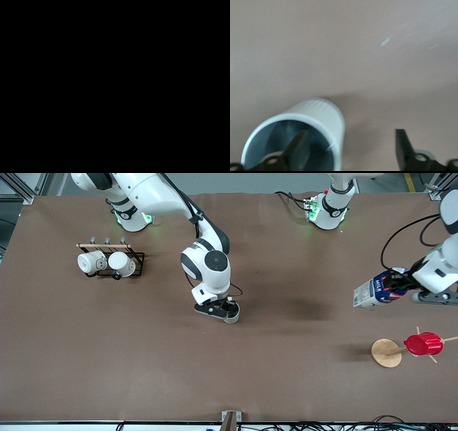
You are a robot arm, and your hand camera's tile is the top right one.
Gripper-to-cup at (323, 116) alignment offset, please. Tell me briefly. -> That's 1.2 inches left and 0.2 inches up.
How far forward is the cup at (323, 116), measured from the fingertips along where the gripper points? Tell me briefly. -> Around 1.4 inches to go.
